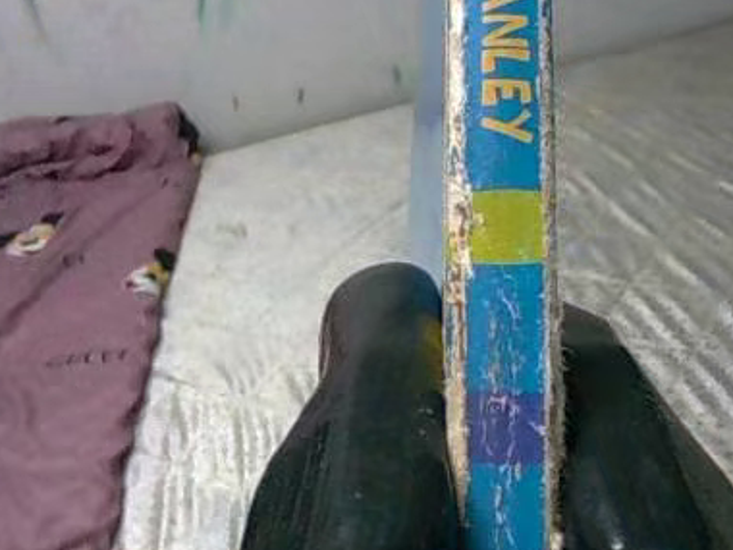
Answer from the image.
> Distance of the point at (x=585, y=166) from the lens? I need it in centimeters. A rough figure will do. Don't use digits.
one hundred nine centimetres
> I'm wondering how far the point at (x=27, y=489) is from the point at (x=585, y=166). I need it in centimeters. A rough figure will do. Don't use digits.
seventy-nine centimetres
> Taking depth into account, what's the distance between the point at (x=116, y=321) and the point at (x=78, y=213)? I need it in centimeters. A rough figure will do. Don't use digits.
thirty-nine centimetres
> What's the camera depth reading for the point at (x=215, y=278)? I need it in centimeters. A rough figure will do. Don't use digits.
one hundred five centimetres
> Is the point at (x=78, y=213) or the point at (x=494, y=452) the nearer one?
the point at (x=494, y=452)
> Which has the larger distance to the camera, the point at (x=27, y=489) or the point at (x=116, y=321)?
the point at (x=116, y=321)
> Distance of the point at (x=668, y=309) from the lens? I need it in centimeters. A rough figure will do. Don't use digits.
seventy-six centimetres
